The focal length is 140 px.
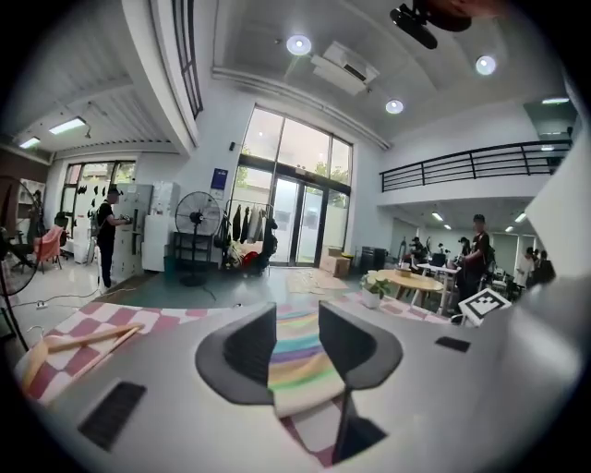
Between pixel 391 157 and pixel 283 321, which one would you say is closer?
pixel 283 321

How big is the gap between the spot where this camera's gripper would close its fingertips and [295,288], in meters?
2.431

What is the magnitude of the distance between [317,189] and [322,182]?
0.971ft

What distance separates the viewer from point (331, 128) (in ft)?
12.719

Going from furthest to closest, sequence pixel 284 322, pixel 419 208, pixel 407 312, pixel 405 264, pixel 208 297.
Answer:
pixel 419 208
pixel 208 297
pixel 405 264
pixel 407 312
pixel 284 322

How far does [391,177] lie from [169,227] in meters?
6.528

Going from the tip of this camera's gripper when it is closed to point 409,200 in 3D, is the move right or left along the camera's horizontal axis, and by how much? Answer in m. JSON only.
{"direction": "right", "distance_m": 3.545}

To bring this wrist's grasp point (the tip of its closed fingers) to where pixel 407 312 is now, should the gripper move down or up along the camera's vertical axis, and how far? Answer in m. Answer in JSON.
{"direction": "down", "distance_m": 0.252}

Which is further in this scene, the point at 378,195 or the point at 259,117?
the point at 378,195

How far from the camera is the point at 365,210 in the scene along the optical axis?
14.596ft

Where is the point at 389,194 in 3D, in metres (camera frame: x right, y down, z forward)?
(3.288, -1.490, 4.323)

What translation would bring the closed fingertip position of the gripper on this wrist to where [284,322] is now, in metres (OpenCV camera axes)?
(-0.039, 0.178, 0.228)

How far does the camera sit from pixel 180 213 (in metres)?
1.848

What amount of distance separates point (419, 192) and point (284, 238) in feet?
14.067

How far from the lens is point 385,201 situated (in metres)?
4.441

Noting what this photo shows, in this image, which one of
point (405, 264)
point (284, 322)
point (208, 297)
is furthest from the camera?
point (208, 297)

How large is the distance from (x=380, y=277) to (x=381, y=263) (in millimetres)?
4078

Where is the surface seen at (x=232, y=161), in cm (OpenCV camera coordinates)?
(-143.0, -167.8, 273.6)

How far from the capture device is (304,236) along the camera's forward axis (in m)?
3.896

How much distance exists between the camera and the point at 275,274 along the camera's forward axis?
2.976m

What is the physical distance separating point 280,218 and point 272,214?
0.926 feet

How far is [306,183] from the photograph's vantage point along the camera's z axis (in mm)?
3797

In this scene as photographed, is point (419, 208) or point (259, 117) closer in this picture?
point (259, 117)

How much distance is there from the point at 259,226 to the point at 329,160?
10.343 ft

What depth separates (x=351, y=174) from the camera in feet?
14.646

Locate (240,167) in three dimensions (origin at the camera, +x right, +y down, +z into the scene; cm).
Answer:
(-135.6, -167.1, 306.3)

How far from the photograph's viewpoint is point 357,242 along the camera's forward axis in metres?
4.356
